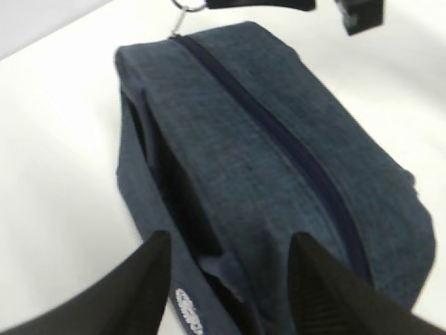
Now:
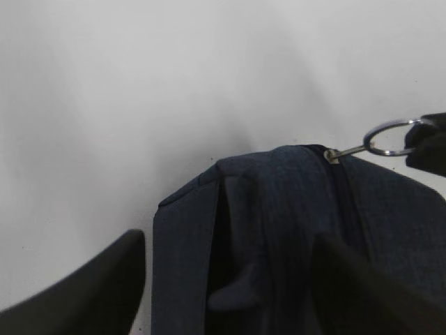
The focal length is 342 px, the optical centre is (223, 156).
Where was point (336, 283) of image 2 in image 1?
on the gripper
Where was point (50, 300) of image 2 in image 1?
on the gripper
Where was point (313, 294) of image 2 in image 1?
on the gripper
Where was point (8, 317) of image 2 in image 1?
on the gripper
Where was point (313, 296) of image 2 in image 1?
on the gripper
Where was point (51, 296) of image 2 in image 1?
on the gripper
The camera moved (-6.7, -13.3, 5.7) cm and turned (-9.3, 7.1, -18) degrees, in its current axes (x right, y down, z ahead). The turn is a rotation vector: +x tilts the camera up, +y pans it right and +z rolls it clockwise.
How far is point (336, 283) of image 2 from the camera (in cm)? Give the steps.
Same point in image 1: it moves with the camera, so can't triangulate
Depth ≈ 9.7 cm
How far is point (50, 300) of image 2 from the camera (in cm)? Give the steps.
Same point in image 1: it moves with the camera, so can't triangulate
Depth ≈ 7.2 cm
